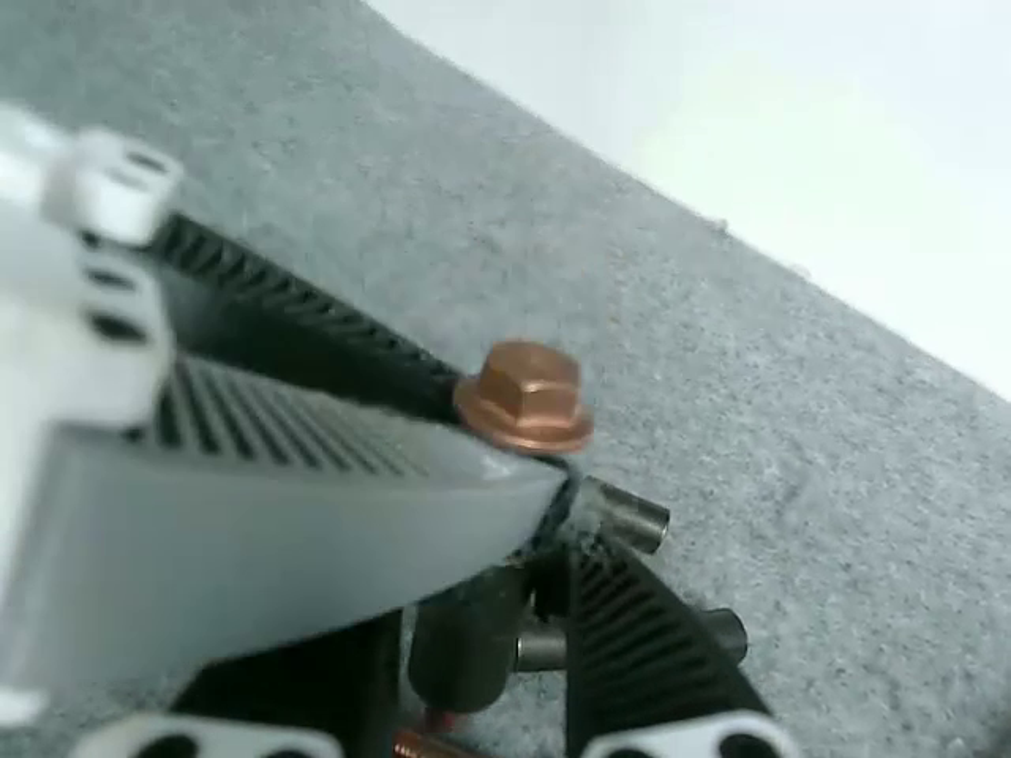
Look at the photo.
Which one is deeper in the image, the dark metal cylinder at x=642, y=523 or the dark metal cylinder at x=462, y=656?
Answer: I think the dark metal cylinder at x=642, y=523.
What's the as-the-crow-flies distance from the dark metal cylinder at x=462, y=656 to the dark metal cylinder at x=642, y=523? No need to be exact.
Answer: Close to 14 cm.
